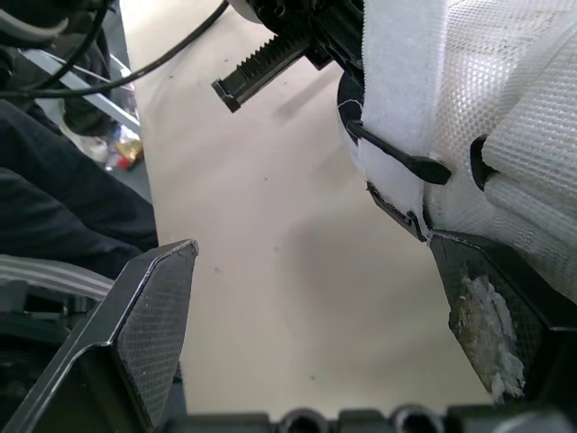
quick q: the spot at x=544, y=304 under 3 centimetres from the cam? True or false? False
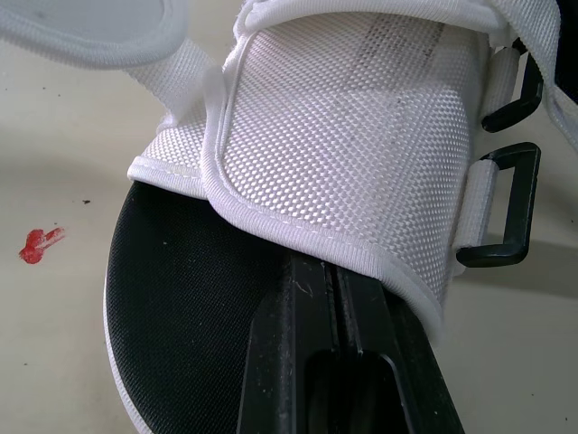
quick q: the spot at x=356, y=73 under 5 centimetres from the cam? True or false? False
